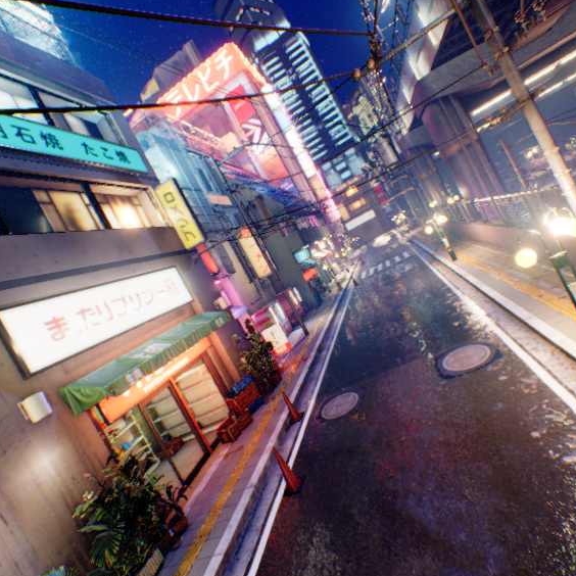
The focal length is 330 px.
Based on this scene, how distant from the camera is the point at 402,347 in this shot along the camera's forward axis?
9.77 meters

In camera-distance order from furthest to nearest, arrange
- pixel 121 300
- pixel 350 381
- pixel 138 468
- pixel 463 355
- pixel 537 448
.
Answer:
1. pixel 350 381
2. pixel 121 300
3. pixel 463 355
4. pixel 138 468
5. pixel 537 448

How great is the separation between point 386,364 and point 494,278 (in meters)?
4.81

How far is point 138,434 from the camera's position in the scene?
10959mm

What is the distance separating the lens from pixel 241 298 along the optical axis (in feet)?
58.4

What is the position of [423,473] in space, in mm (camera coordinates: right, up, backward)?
(2082, -2832, -5133)

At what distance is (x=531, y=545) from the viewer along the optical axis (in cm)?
353

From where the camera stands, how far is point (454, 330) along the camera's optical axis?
9061mm

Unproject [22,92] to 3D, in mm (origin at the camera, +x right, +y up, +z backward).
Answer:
(-7444, 5513, -9029)

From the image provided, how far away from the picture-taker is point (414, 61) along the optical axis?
1891cm

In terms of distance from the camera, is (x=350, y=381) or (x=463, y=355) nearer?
(x=463, y=355)

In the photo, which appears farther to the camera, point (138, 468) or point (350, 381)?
point (350, 381)

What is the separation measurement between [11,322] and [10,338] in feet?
1.05

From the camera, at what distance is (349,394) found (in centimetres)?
876

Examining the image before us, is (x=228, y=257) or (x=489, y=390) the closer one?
(x=489, y=390)

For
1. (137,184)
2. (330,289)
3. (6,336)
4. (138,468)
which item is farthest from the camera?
(330,289)

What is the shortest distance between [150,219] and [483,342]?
11118 millimetres

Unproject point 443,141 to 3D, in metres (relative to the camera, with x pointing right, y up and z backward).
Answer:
(9.27, 8.74, -18.90)

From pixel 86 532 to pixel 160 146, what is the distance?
52.0 feet

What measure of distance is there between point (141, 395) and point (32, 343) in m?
2.63

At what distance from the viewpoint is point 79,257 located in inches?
306

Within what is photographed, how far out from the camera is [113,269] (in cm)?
853

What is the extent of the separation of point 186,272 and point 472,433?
9.21 meters
